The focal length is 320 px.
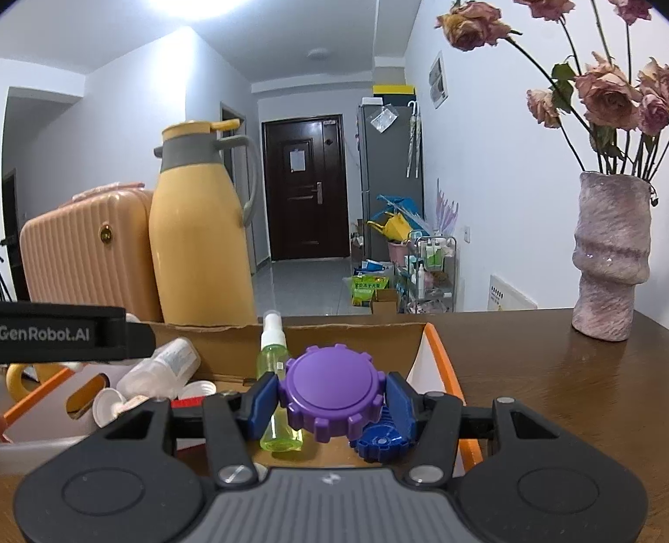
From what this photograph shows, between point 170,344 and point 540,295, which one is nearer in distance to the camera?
point 170,344

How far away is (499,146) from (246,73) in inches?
146.90

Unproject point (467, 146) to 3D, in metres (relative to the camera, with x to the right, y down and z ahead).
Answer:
(0.710, -0.686, 1.556)

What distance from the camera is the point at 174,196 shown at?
37.5 cm

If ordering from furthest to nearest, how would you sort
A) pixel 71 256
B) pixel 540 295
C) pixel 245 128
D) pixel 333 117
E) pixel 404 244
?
1. pixel 333 117
2. pixel 245 128
3. pixel 404 244
4. pixel 540 295
5. pixel 71 256

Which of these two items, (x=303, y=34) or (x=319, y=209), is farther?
(x=319, y=209)

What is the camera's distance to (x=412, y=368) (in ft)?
0.982

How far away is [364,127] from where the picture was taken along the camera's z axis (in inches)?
107.65

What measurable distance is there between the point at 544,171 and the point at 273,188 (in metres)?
4.133

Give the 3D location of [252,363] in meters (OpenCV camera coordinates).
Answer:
(-0.086, 0.095, 0.323)

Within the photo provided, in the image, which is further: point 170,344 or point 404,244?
point 404,244

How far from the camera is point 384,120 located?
8.837 ft

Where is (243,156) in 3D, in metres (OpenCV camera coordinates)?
(-1.181, -1.527, 3.954)

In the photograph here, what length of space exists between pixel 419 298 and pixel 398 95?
1.990 meters

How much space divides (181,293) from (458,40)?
0.442 metres

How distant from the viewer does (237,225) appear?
0.417 m

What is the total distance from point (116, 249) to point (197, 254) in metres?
0.129

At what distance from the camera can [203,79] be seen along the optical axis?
259.9 cm

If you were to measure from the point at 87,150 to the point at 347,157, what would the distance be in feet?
10.914

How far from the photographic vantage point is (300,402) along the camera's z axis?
0.124 metres

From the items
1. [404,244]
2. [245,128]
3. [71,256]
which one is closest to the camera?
[71,256]

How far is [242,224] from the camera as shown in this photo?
0.424 metres

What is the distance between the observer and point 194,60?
2.351m
